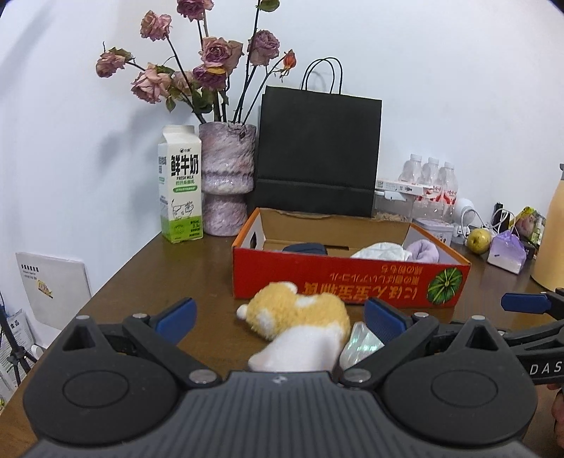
**Question:** Please report the distance between the lens and the spot at pixel 108,285. Measure in centimetres. Use a full sentence.
**Answer:** The range from the camera to the spot at pixel 108,285 is 31 centimeters.

**Question:** Please report the distance between the lens and the spot at pixel 190,152. Measure in centimetres. Use a full sentence.
**Answer:** The range from the camera to the spot at pixel 190,152 is 46 centimeters.

**Question:** Please report the distance between the lens and the spot at pixel 282,346. Measure in centimetres. Use a full sentence.
**Answer:** The range from the camera to the spot at pixel 282,346 is 18 centimeters.

**Question:** Please report the distance between the lens and the spot at pixel 178,138. Measure in centimetres. Use a full sentence.
**Answer:** The range from the camera to the spot at pixel 178,138 is 45 centimeters.

**Question:** Please report the distance between the lens and the spot at pixel 382,173. Measure in centimetres. Use a full sentence.
**Answer:** The range from the camera to the spot at pixel 382,173 is 65 centimeters.

**Question:** Please report the distance between the lens and the spot at pixel 85,117. Measure in centimetres. Use a full sentence.
**Answer:** The range from the camera to the spot at pixel 85,117 is 54 centimeters.

**Question:** Please determine how far apart the spot at pixel 280,45 and the spot at pixel 85,117 are. Measure in centimetres. Use a full sentence.
**Answer:** The actual distance between the spot at pixel 280,45 and the spot at pixel 85,117 is close to 58 centimeters.

